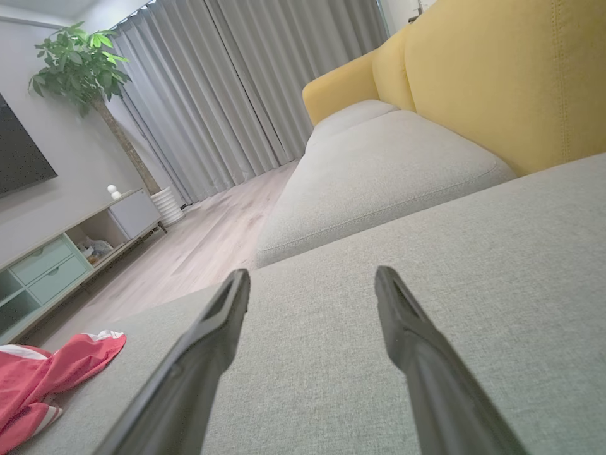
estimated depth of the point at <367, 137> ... 43.6 inches
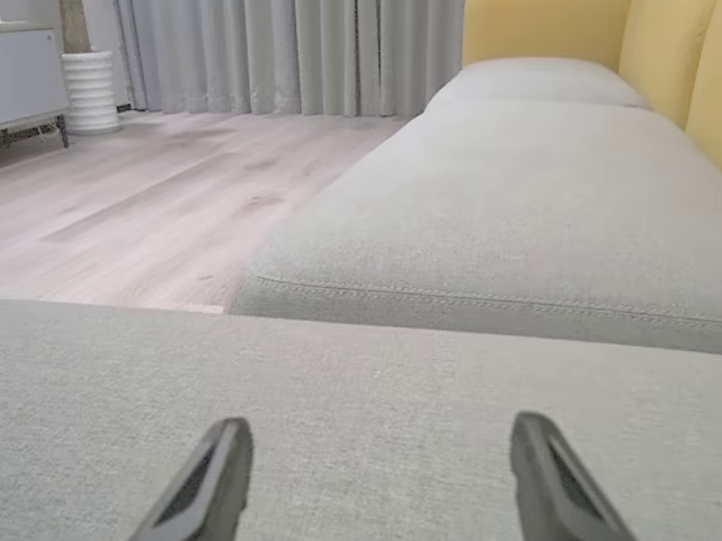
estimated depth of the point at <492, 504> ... 9.2 inches
